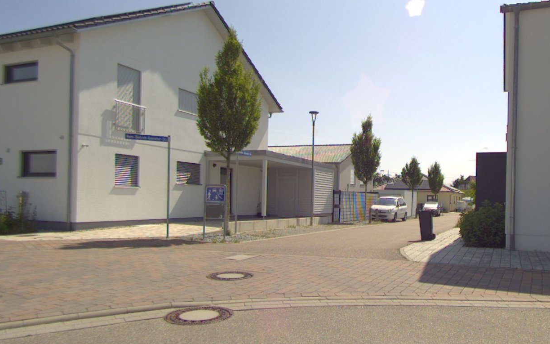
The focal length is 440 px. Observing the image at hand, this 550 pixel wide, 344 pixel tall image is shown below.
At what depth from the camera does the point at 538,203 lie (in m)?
10.3

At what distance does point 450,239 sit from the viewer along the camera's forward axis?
12.5 metres

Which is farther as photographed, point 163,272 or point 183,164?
point 183,164

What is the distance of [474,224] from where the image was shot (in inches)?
444

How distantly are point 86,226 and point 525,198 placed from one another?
1343 cm

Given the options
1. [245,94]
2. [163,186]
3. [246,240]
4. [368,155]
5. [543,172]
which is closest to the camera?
[543,172]

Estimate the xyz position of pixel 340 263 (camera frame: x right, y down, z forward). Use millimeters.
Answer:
(1264, 1683, 8352)

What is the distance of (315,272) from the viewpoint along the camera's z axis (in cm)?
752

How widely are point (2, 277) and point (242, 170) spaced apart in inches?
636

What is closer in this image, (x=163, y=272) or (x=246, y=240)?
(x=163, y=272)

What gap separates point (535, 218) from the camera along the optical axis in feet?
33.8

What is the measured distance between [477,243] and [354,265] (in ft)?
16.1

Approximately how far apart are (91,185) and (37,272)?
8.43 meters

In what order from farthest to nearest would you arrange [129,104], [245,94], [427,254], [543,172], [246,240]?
[129,104] → [245,94] → [246,240] → [543,172] → [427,254]

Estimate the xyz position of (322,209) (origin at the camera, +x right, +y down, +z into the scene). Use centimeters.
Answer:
(270, 203, 2464)

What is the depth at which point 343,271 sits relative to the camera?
7475mm

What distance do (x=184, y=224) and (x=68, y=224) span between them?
3.63 m

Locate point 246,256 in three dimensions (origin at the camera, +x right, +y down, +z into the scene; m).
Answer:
(-0.57, 1.70, 9.36)

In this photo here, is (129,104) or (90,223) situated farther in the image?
(129,104)

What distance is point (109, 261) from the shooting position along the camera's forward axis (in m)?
8.79

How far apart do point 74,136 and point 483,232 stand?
42.1ft

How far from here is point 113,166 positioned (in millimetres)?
16584

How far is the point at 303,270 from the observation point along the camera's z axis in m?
7.65
